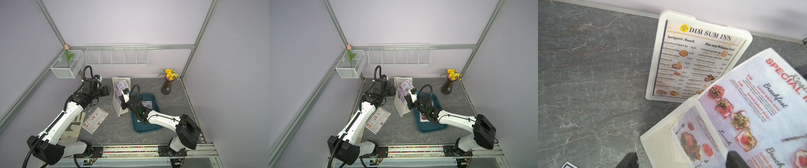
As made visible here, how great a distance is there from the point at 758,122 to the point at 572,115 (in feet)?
1.163

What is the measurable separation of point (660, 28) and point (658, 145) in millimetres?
203

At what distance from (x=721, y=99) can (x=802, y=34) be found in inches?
30.30

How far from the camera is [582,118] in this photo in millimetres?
332

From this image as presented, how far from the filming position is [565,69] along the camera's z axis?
1.183 ft

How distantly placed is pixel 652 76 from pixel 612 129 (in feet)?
0.474

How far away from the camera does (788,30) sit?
2.033ft

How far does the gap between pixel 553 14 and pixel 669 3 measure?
329mm

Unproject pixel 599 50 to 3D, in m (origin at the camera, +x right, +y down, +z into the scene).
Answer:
(-0.193, -0.083, 0.397)

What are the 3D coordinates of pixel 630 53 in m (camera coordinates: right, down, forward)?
(-0.118, -0.081, 0.416)

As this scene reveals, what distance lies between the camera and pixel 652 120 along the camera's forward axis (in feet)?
1.202

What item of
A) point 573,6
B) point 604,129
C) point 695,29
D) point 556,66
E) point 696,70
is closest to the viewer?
point 695,29

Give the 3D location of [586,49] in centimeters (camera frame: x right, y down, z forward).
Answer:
(-22.2, -8.4, 39.0)

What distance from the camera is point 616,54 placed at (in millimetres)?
405

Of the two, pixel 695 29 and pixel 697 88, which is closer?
pixel 695 29

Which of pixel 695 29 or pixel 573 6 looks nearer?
pixel 695 29

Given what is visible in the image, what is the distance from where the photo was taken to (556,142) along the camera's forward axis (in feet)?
1.004

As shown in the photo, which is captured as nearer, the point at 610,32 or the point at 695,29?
the point at 695,29

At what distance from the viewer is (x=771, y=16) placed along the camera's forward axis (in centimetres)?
54.6

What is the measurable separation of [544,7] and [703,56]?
446mm

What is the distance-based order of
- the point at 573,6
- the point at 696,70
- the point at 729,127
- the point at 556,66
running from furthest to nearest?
the point at 573,6 > the point at 556,66 > the point at 696,70 > the point at 729,127

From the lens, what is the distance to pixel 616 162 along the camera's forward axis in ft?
1.045

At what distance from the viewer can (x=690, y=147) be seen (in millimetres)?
206
